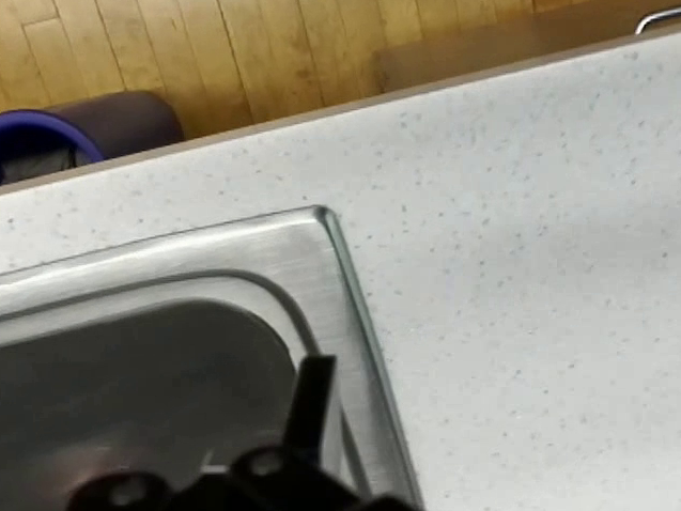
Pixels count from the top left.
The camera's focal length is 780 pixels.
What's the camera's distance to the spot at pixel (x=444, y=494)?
48.6 cm
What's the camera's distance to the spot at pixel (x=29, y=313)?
40.8 cm
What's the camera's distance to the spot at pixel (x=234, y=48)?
127.2 cm
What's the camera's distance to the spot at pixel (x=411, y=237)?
42.6 cm
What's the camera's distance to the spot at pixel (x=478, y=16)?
125.1 cm
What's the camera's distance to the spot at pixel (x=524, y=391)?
46.1 cm
